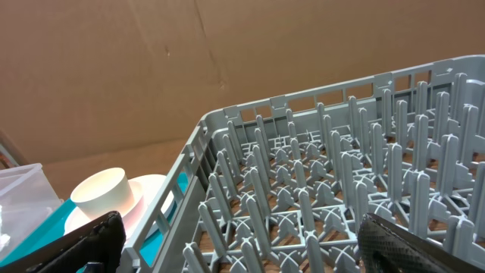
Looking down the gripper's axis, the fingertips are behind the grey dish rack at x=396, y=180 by 6.8 in.
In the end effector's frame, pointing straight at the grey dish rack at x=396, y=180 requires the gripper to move down.
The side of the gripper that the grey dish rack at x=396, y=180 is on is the right.
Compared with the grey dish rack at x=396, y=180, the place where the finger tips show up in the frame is lower.
